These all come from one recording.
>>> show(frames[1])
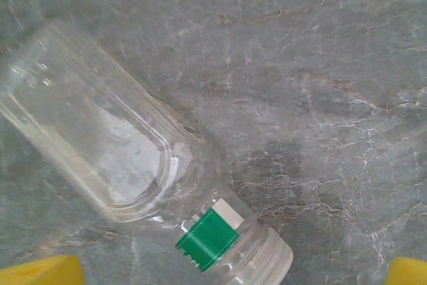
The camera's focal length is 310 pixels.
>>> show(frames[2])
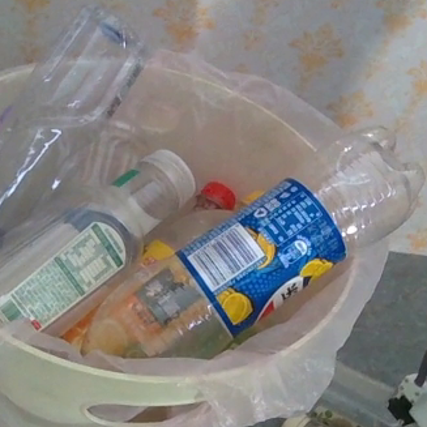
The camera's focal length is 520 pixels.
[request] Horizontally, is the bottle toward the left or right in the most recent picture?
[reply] right
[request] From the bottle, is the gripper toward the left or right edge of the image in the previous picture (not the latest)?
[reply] right
